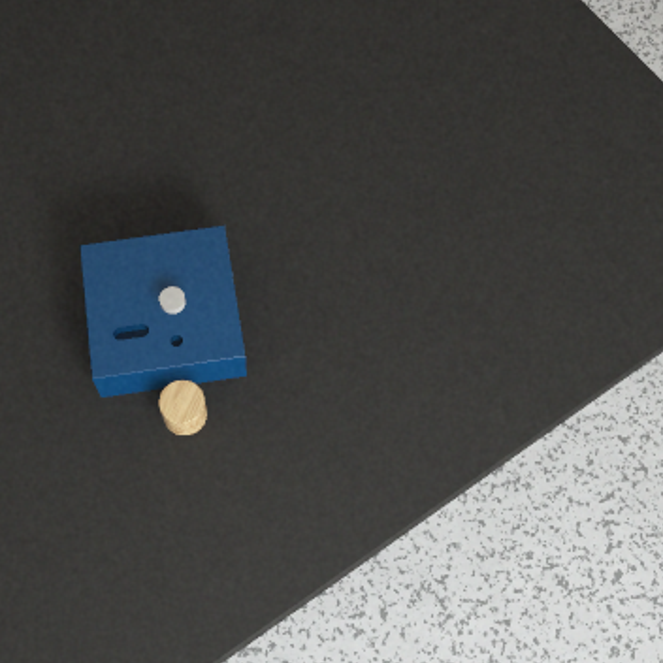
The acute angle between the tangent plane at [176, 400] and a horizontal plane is 0°.
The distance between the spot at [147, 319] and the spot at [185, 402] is 7 centimetres.
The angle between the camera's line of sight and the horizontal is 68°.
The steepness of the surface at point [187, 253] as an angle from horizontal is 0°.
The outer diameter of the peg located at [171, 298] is 2 centimetres.
